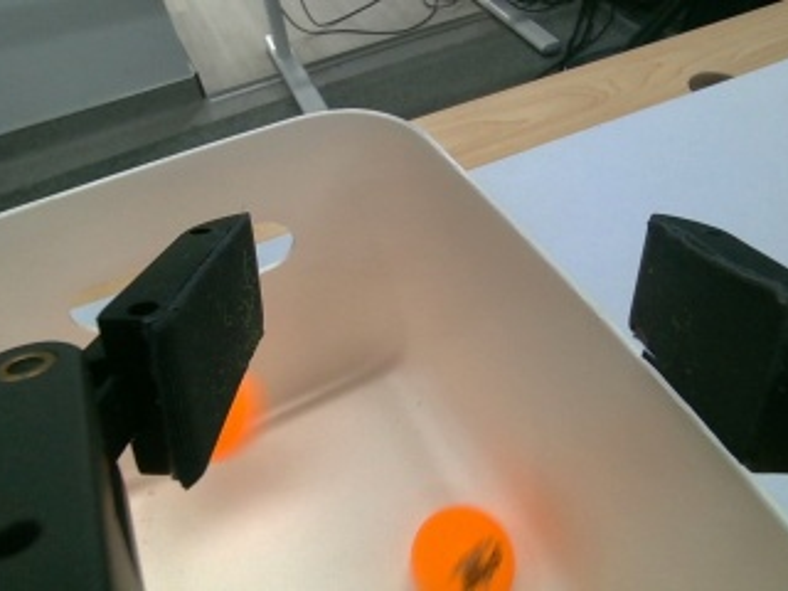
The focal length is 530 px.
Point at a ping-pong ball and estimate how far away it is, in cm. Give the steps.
Pixel: (461, 555)
Endpoints: (412, 547), (510, 547)
Size in the image = 510 - 412 = 98 px
Real size ≈ 3.9 cm
Depth = focal length * real size / size in the image = 530 * 3.9 / 98 = 21.1 cm
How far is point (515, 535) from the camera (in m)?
0.224
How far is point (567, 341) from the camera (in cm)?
14.0
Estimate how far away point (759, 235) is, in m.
0.331
